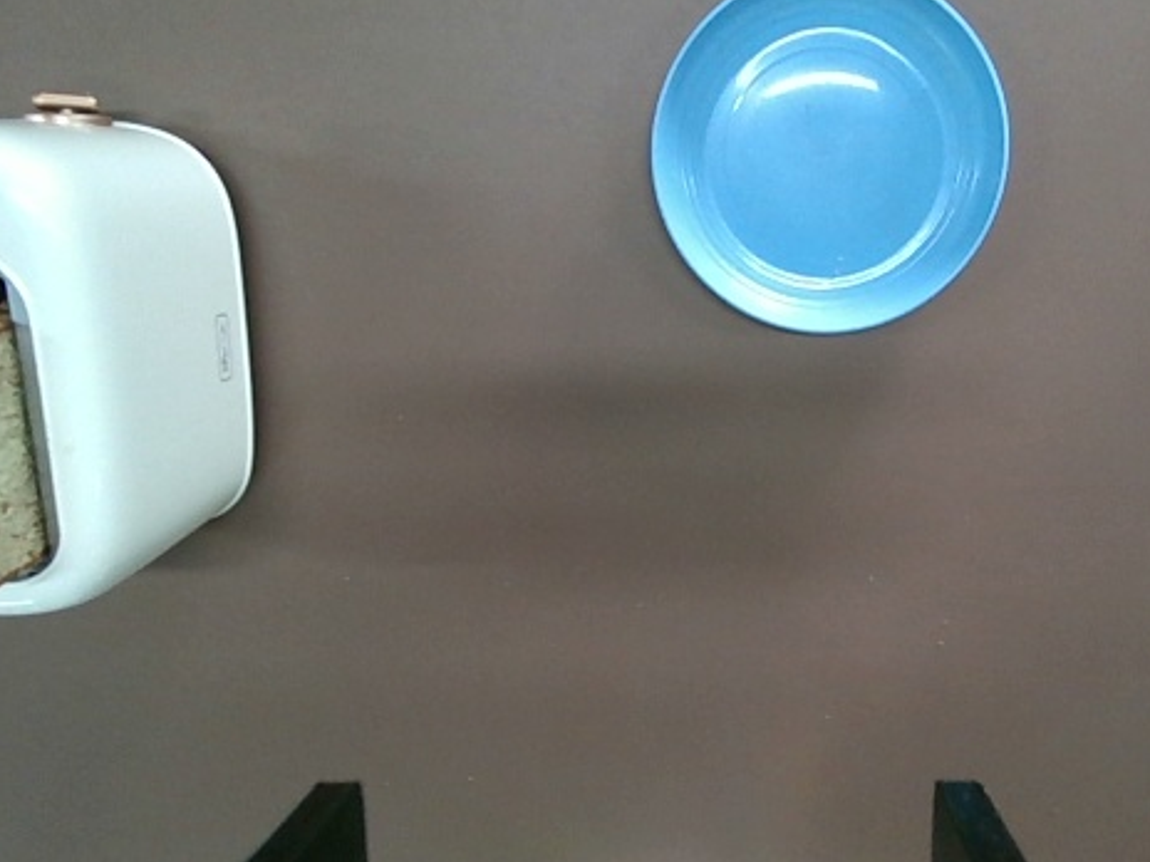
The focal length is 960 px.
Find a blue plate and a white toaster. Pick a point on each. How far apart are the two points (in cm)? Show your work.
Blue plate: pixel (831, 134), depth ≈ 54.7 cm
White toaster: pixel (70, 214), depth ≈ 41.1 cm
Gap in the image plane ≈ 35.3 cm
Depth gap = 54.7 - 41.1 = 13.6 cm
Distance = sqrt(gap in the image plane^2 + depth gap^2) = sqrt(35.3^2 + 13.6^2) = 37.8 cm
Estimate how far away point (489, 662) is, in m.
0.64
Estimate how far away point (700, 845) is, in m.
0.69
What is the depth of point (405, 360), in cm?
58.2
